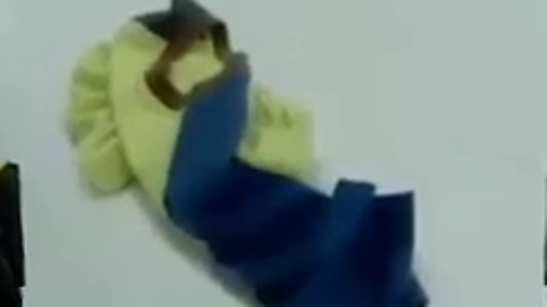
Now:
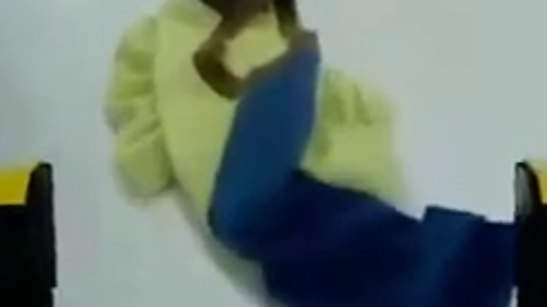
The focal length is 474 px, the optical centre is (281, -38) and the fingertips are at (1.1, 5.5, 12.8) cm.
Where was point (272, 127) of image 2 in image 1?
[212, 130]
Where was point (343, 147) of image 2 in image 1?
[270, 142]
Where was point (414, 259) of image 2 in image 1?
[329, 220]
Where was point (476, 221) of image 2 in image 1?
[374, 190]
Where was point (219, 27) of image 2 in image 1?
[165, 52]
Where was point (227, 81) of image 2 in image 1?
[174, 96]
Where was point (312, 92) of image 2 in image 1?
[245, 103]
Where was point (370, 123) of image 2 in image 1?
[291, 125]
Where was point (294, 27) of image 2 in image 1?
[227, 51]
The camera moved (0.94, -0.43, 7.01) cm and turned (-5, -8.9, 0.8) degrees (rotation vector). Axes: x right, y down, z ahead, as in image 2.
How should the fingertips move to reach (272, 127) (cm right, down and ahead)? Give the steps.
Match in image 1: (212, 130)
Lens distortion: small
Corrected for the turn = (212, 130) rotated by (5, 8.9, -0.8) degrees = (289, 84)
Disparity in y = 84 - 127 = -43 px
Pixels from centre = 84 - (-38) = 122 px
Depth = (focal length · move down - pixels from centre · move ahead) / disparity = (474 · (-0.43) - 122 · 7.01) / (-43) = (-203.82 - 855.22) / (-43) = -1059.04 / (-43) = 24.6 cm
Right of the camera ≈ -0.5 cm
Down from the camera ≈ 9.0 cm
Offset = (right, down, depth) - fingertips = (-0.5, 9.0, 24.6) - (1.1, 5.5, 12.8) = (-1.6, 3.5, 11.8) cm
If I closed now, would that point be between the fingertips? no
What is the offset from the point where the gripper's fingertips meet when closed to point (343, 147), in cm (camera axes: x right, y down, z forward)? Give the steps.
Match in image 1: (270, 142)
Lens distortion: large, but it has little effect on this depth
Corrected for the turn = (270, 142) rotated by (5, 8.9, -0.8) degrees = (345, 97)
Disparity in y = 97 - 147 = -50 px
Pixels from centre = 97 - (-38) = 135 px
Depth = (focal length · move down - pixels from centre · move ahead) / disparity = (474 · (-0.43) - 135 · 7.01) / (-50) = (-203.82 - 946.35) / (-50) = -1150.17 / (-50) = 23.0 cm
Right of the camera ≈ 3.2 cm
Down from the camera ≈ 9.6 cm
Offset = (right, down, depth) - fingertips = (3.2, 9.6, 23.0) - (1.1, 5.5, 12.8) = (2.1, 4.1, 10.2) cm
If I closed now, would that point be between the fingertips? no
